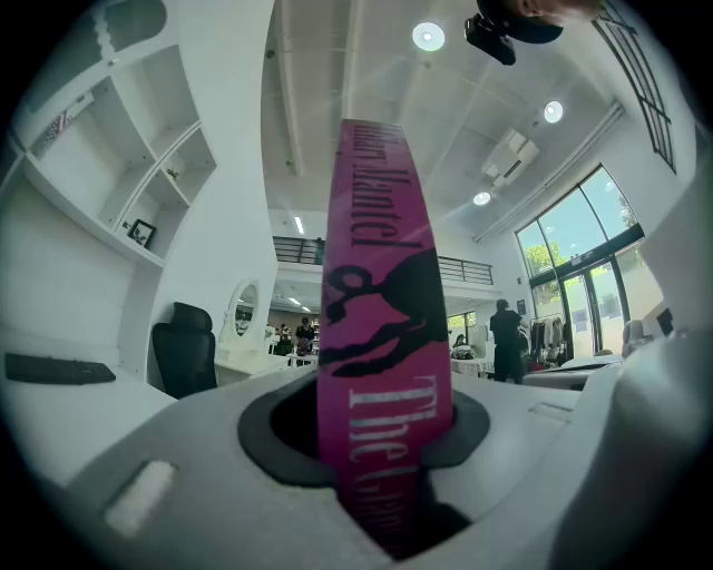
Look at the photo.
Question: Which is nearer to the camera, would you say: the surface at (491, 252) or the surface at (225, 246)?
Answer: The closer one is the surface at (225, 246).

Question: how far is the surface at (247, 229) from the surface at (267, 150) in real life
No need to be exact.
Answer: Roughly 3.4 m.

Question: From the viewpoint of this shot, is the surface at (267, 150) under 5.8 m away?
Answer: yes

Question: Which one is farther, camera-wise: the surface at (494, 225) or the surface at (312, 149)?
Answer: I'd go with the surface at (494, 225).

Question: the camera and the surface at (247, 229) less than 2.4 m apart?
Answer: yes

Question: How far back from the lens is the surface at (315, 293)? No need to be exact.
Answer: Somewhere near 4.9 m.

